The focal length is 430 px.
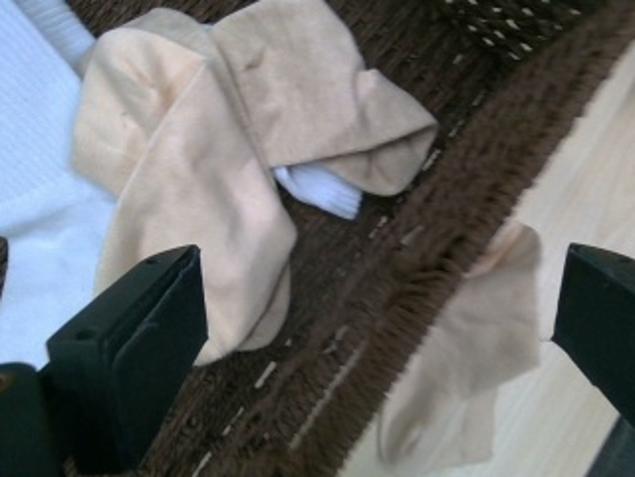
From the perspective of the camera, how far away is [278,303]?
216 millimetres

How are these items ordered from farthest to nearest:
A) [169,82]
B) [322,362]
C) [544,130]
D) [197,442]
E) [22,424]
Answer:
[197,442], [169,82], [322,362], [544,130], [22,424]

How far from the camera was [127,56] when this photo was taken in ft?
0.603

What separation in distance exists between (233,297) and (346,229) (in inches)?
2.81

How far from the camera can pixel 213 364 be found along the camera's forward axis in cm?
21.8

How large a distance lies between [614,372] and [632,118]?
263mm

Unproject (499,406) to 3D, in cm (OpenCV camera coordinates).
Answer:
(10.5, 9.7, 24.2)

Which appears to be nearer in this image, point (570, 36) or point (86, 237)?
point (570, 36)

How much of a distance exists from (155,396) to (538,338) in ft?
0.776

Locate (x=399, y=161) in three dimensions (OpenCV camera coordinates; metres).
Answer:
(0.043, -0.040, 0.221)

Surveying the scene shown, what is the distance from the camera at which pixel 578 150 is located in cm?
26.1

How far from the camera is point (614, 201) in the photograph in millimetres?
262

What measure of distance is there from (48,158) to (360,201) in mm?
149

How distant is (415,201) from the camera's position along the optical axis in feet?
0.638

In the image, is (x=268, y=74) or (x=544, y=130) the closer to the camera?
(x=544, y=130)

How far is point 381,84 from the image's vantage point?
215 mm

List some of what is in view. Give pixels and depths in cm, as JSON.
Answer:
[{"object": "white sock", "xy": [26, 189], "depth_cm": 19.7}, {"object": "tan sock", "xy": [219, 150], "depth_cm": 19.0}, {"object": "table", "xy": [616, 169], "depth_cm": 26.4}]

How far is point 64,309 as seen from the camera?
202 millimetres
